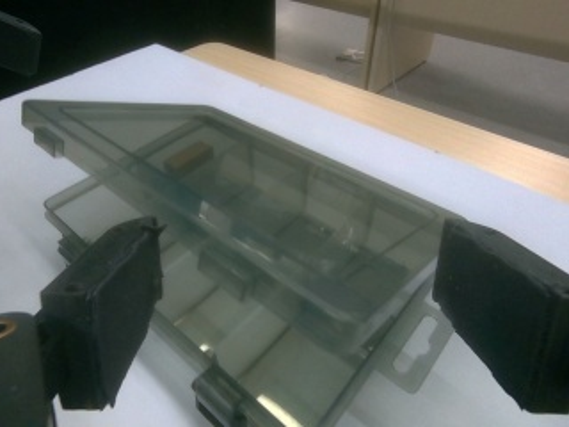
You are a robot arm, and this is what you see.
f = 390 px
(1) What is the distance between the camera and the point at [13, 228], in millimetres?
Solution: 259 mm.
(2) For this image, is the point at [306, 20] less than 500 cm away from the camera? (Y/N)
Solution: Y.
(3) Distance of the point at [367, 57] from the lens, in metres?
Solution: 1.711 m.
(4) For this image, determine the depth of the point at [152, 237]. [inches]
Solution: 3.6 in.
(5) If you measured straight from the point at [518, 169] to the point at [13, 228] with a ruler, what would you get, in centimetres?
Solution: 40.4 cm.
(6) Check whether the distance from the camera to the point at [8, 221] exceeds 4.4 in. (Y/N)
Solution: Y.
